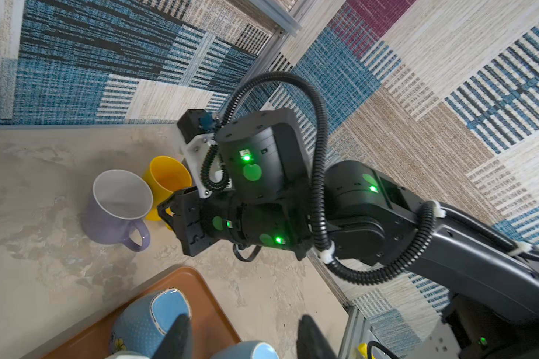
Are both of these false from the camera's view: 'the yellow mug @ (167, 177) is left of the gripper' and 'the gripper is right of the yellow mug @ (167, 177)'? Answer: no
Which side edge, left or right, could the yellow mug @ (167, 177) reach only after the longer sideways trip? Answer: right
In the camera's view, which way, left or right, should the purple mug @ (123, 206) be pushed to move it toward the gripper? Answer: right
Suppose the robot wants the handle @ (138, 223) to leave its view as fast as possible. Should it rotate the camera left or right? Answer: right
